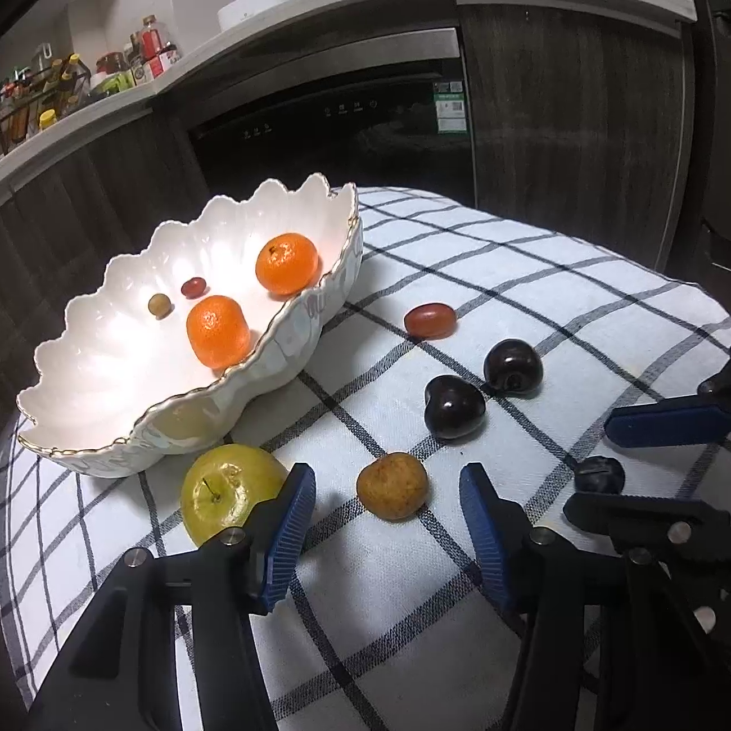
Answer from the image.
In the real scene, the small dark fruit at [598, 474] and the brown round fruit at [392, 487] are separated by 3 inches, point to point.
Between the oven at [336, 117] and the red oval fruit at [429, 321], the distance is 19 inches.
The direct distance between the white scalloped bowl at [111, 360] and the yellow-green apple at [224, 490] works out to 9 inches.
